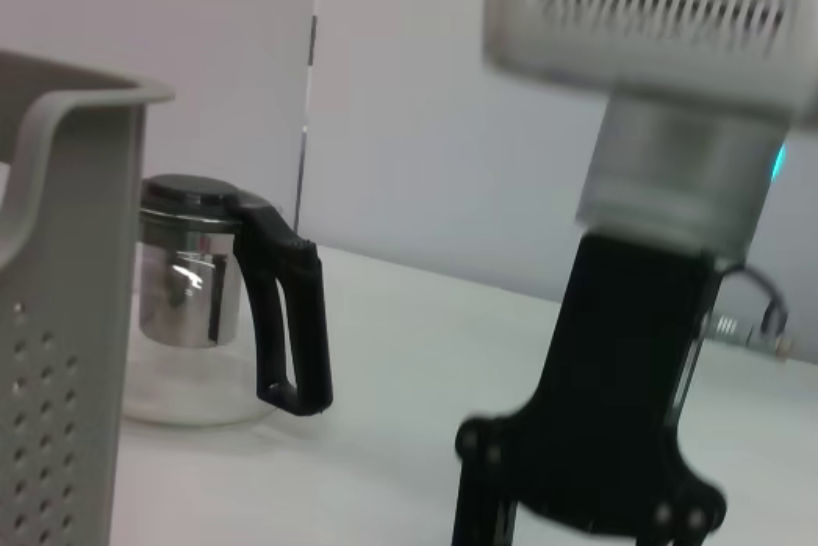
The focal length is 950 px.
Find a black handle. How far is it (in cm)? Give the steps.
Location: (276, 257)
Opposite edges: (269, 205), (303, 415)
Size in the image = √((303 - 269)² + (415 - 205)²) = 213 px
Real size ≈ 10.9 cm
Distance = focal length · real size / size in the image = 950 · 10.9 / 213 = 48.6 cm
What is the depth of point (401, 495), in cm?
48.2
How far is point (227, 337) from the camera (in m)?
0.520
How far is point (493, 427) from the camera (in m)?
0.313
